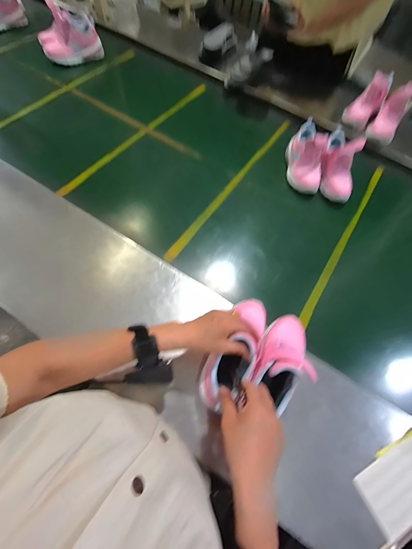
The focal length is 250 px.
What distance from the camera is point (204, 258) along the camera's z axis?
0.606 metres

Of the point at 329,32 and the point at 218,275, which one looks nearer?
the point at 218,275

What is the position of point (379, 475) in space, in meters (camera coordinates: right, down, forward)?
(0.294, 0.341, 0.416)

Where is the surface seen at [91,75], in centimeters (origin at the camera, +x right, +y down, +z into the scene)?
(-41.3, -71.6, 88.4)

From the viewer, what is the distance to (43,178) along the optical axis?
833 millimetres

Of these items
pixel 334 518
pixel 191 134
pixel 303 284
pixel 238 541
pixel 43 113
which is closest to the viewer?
pixel 238 541

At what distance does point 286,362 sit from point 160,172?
0.627 meters

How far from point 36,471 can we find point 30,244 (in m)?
0.576

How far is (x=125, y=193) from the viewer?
724 mm

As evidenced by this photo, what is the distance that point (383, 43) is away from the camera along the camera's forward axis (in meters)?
1.163

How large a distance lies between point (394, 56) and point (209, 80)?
97.0 centimetres

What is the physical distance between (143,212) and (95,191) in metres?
0.141

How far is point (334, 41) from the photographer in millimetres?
822

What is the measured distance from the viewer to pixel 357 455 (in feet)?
1.407

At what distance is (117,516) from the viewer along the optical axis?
0.596ft

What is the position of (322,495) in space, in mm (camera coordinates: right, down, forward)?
(189, 358, 398)

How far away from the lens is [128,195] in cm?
72.5

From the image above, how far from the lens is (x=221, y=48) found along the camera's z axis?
90.5cm

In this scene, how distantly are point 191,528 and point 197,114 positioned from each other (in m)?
1.042

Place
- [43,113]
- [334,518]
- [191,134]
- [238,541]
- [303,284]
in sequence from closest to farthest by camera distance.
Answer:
[238,541] < [334,518] < [303,284] < [43,113] < [191,134]

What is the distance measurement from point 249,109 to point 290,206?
1.401 ft

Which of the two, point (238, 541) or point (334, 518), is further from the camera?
point (334, 518)

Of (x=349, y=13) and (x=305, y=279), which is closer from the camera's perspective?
(x=305, y=279)
